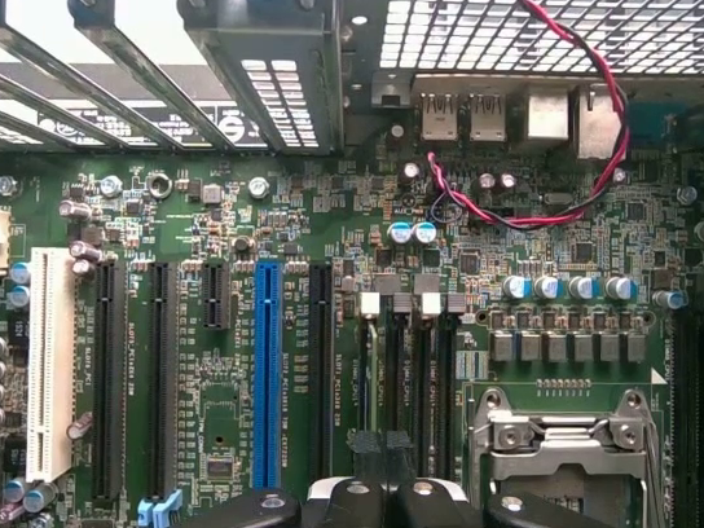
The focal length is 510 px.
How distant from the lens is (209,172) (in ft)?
0.664

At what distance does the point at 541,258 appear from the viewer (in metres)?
0.203

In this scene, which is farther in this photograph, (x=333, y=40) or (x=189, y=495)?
(x=189, y=495)

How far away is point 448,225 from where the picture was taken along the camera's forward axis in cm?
20.3

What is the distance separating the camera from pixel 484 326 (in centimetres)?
20.2

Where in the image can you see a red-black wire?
(548,220)

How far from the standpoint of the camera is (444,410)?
0.200m

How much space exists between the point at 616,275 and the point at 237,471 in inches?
6.68

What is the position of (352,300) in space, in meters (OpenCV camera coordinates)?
(0.000, 0.014, 0.202)

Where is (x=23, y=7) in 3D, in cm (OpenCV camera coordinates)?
(-6.2, -4.8, 9.4)

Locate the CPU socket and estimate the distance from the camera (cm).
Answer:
(563,441), 19.6 cm

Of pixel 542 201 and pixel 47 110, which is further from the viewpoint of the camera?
pixel 542 201

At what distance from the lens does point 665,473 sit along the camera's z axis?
203 millimetres

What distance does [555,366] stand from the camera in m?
0.203

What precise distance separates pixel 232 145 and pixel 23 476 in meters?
0.151

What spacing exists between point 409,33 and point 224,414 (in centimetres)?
15.4

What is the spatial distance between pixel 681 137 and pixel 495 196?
78mm

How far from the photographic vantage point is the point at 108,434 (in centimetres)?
19.4

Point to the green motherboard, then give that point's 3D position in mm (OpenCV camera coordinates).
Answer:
[201,258], at (-60, -2, 202)

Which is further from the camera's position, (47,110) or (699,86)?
(699,86)
